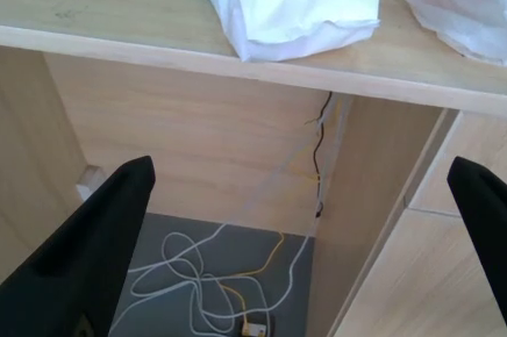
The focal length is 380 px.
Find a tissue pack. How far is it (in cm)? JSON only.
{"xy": [288, 9], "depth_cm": 26.7}
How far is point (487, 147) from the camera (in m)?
0.339
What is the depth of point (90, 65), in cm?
85.2
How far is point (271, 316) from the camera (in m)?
1.070
